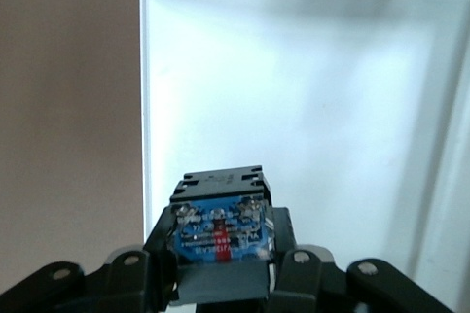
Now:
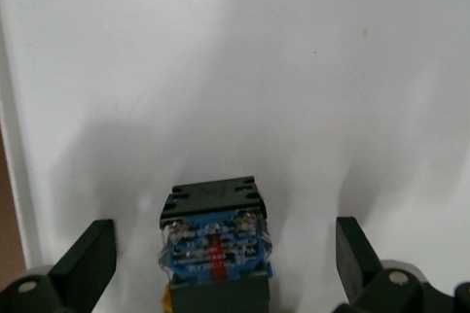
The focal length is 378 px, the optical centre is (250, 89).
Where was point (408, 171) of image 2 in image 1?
[336, 176]
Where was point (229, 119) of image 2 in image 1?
[247, 136]
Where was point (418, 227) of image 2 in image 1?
[338, 205]
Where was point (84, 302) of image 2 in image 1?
on the gripper
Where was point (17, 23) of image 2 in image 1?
[151, 76]
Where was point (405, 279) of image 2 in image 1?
on the gripper
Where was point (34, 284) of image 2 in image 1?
on the gripper
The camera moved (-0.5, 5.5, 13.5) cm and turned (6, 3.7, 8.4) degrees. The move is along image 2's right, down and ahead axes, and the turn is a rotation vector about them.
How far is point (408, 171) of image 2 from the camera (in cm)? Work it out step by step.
Match in image 1: (336, 176)
Lens distortion: small
Without the rotation = (336, 176) rotated by (-6, -3.7, -8.4) degrees = (328, 205)
Shift in x = 328 - 408 = -80 px
Pixels from centre = 328 - 250 = 78 px
Depth = (focal length * move right - pixels from centre * move ahead) / shift = (378 * (-0.5) - 78 * 13.5) / (-80) = (-189 - 1053) / (-80) = -1242 / (-80) = 15.5 cm
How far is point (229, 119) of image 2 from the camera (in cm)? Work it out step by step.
Match in image 1: (247, 136)
Lens distortion: small
Without the rotation = (247, 136) rotated by (-6, -3.7, -8.4) degrees = (232, 179)
Shift in y = 179 - 119 = 60 px
Pixels from centre = 179 - 89 = 90 px
Depth = (focal length * move down - pixels from centre * move ahead) / shift = (378 * 5.5 - 90 * 13.5) / 60 = (2079 - 1215) / 60 = 864 / 60 = 14.4 cm
